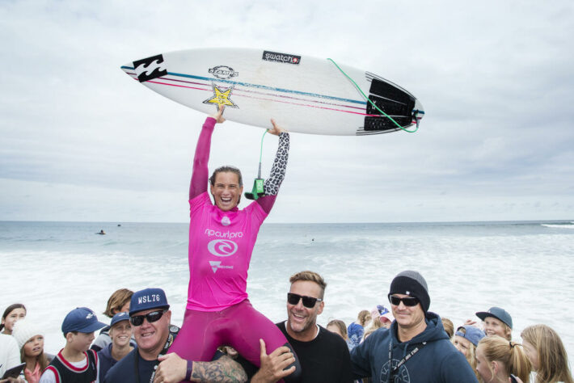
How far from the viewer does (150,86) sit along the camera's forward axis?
3.91m

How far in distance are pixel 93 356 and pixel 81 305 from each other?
379 inches

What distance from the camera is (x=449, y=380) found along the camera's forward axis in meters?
1.73

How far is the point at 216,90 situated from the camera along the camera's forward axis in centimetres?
383

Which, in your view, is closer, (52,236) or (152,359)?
(152,359)

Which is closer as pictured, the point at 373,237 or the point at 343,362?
the point at 343,362

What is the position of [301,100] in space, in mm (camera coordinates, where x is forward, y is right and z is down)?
(3934, 185, -1125)

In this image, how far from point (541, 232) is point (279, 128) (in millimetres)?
51899

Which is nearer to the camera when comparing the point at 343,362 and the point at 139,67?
the point at 343,362

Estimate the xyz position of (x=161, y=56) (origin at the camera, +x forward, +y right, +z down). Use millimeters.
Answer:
(3852, -1523, -1631)

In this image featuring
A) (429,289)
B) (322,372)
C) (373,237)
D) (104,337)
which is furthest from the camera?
(373,237)

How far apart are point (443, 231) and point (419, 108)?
2253 inches

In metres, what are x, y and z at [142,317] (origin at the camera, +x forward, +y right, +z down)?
(2.13, -0.97, 0.84)

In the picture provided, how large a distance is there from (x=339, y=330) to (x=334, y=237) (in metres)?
41.4

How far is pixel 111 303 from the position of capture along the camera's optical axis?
11.7 feet

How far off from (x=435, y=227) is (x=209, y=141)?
81587mm

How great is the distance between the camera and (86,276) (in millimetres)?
15172

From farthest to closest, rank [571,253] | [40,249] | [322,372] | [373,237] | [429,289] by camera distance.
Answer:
1. [373,237]
2. [40,249]
3. [571,253]
4. [429,289]
5. [322,372]

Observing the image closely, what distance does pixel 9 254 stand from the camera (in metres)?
23.5

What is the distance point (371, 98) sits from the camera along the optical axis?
13.6ft

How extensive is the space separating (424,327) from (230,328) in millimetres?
1251

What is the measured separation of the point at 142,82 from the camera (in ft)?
12.7

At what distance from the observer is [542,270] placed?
14648mm
